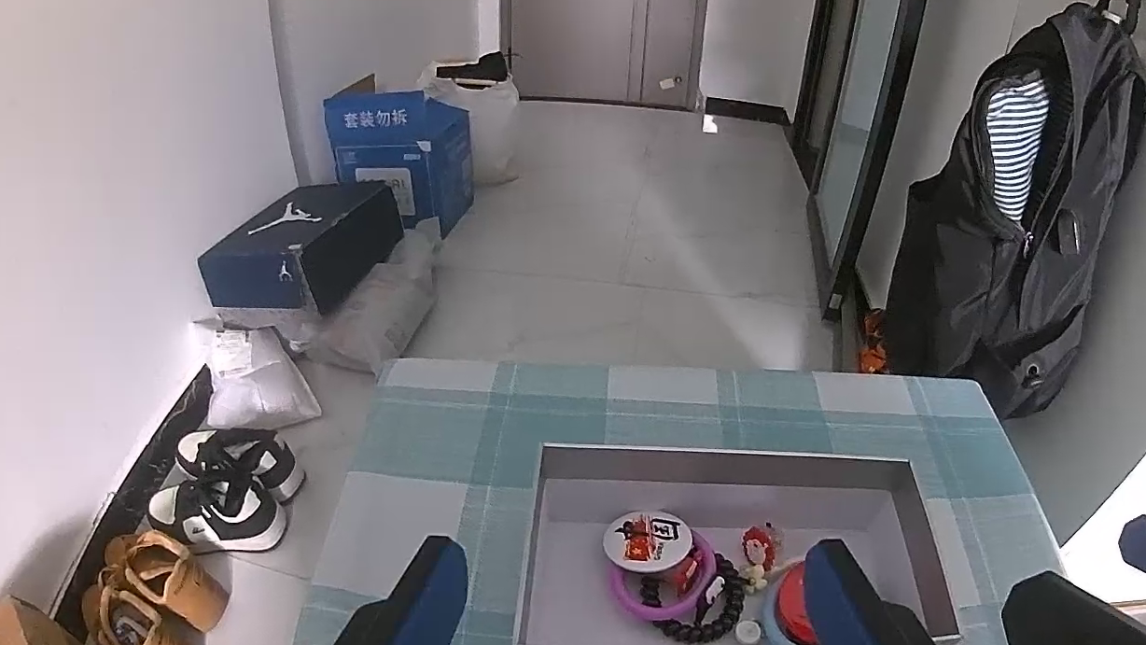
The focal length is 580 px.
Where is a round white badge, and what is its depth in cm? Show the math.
Position in the image: (645, 542)
Opposite edges: (604, 542), (692, 542)
Size in the image = 692 - 604 = 88 px
True size ≈ 4.2 cm
Depth = focal length × true size / size in the image = 580 × 4.2 / 88 = 27.7 cm
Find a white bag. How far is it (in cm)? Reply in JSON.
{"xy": [490, 104], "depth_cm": 131.8}
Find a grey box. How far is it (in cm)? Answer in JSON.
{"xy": [873, 504], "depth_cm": 28.1}
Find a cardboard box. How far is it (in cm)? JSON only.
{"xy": [412, 142], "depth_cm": 112.0}
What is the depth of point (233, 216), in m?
0.87
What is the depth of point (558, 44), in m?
2.06
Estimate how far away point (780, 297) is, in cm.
122.7
